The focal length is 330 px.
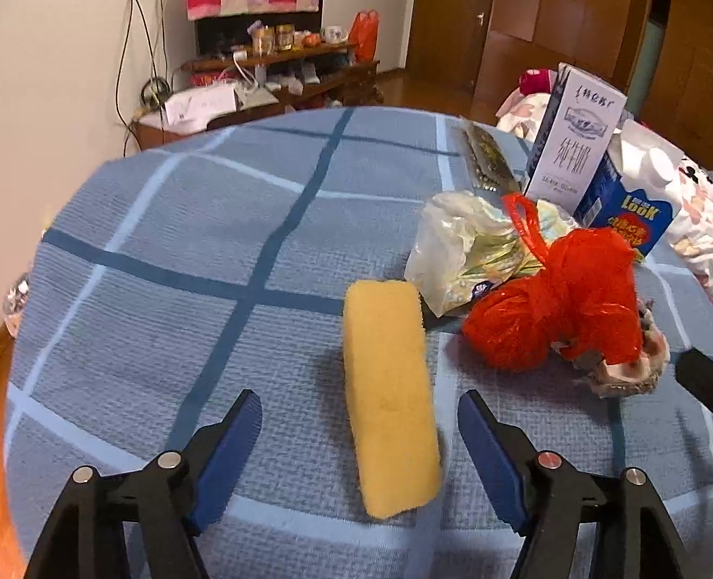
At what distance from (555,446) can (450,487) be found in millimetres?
57

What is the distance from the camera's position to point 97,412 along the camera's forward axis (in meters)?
0.110

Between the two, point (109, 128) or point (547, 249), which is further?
point (109, 128)

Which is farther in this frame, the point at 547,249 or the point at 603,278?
the point at 547,249

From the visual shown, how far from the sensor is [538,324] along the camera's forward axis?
12.1cm

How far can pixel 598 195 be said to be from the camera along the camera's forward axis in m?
0.214

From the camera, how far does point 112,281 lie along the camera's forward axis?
158 millimetres

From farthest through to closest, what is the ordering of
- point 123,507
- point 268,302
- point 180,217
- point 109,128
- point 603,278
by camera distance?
point 109,128, point 180,217, point 268,302, point 603,278, point 123,507

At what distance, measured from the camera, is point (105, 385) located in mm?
120

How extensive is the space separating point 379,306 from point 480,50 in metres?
3.789

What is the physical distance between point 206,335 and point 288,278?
2.13 inches

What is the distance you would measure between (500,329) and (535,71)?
165.1 cm

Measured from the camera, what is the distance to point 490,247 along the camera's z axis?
6.28 inches

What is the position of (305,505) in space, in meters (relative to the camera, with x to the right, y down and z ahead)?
(-0.019, 0.081, 0.103)

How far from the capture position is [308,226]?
8.24 inches

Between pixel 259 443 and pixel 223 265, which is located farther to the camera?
pixel 223 265

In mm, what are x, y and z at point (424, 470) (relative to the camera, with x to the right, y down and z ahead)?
(23, 62, 99)

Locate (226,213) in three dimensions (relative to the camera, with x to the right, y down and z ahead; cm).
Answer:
(-8.6, -5.2, 20.2)

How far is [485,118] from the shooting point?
238.7 centimetres

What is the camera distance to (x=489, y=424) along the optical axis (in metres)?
0.085

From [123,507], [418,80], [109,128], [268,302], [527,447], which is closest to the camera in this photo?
[123,507]

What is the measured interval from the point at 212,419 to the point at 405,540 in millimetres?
92

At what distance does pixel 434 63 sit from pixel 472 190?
149.55 inches
